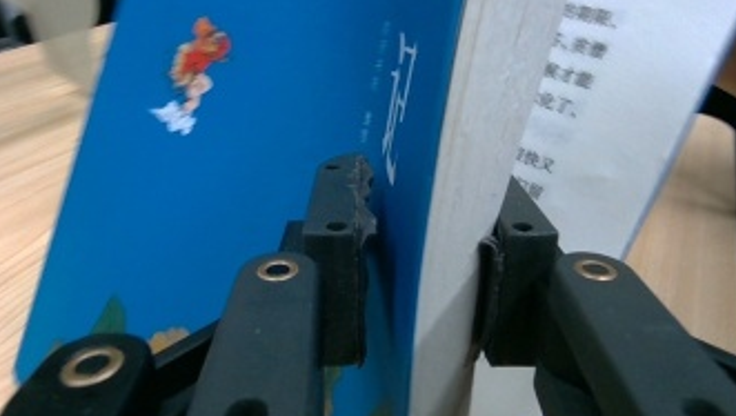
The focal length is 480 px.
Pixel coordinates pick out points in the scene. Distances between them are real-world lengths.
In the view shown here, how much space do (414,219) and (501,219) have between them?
15 mm

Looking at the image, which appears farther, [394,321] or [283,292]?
[394,321]

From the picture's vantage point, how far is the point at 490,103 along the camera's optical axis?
0.077 m

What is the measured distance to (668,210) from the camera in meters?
0.325

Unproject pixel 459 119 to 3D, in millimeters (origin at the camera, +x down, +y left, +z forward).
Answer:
(-14, -14, 76)

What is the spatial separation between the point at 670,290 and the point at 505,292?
0.778 ft

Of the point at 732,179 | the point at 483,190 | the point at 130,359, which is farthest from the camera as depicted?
the point at 732,179

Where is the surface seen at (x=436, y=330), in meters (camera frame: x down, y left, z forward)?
(0.022, -0.012, 0.085)

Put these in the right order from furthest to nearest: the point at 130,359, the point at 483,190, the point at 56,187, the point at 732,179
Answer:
the point at 732,179, the point at 56,187, the point at 483,190, the point at 130,359

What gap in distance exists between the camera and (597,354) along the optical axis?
6.1 centimetres

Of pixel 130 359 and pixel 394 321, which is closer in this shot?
pixel 130 359

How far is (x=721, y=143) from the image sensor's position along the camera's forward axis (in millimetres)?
407

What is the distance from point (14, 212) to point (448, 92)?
0.295 meters

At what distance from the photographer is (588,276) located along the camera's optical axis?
0.245 ft

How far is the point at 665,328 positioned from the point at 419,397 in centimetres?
4.3

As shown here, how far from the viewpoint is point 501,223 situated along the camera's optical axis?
0.084 meters

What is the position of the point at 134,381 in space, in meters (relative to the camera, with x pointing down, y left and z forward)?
(0.021, 0.028, 0.058)

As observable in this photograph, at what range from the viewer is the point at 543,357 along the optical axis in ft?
0.265

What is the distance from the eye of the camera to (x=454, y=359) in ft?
0.291

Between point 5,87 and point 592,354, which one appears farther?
point 5,87

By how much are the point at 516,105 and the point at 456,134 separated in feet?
0.038

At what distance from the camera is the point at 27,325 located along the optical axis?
0.652ft

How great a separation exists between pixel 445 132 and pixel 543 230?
24mm
